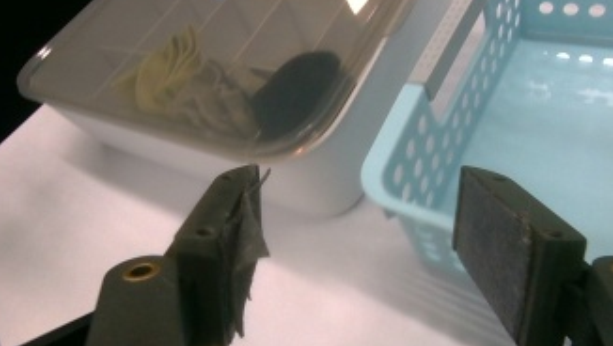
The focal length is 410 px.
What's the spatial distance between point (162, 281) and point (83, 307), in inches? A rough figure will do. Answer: 11 in
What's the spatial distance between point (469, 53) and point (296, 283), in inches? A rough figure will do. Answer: 7 in
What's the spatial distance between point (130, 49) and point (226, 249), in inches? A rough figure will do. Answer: 13 in
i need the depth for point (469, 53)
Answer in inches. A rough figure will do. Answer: 11 in
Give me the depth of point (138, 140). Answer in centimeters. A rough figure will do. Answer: 31 cm
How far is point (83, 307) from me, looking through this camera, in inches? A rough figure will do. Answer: 12 in
